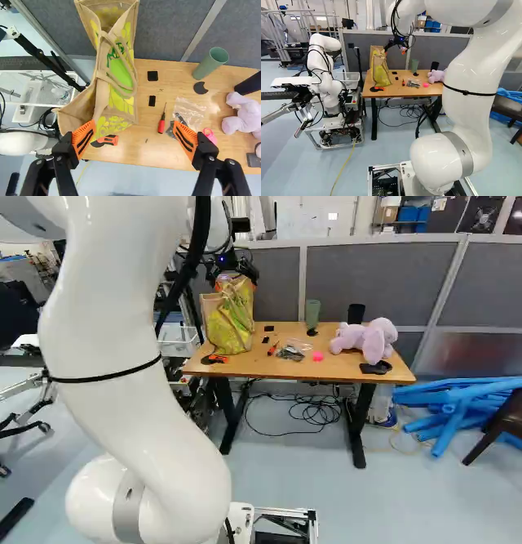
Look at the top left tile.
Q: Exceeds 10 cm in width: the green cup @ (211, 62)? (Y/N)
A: N
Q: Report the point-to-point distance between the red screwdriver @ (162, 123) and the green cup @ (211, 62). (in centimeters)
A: 35.9 cm
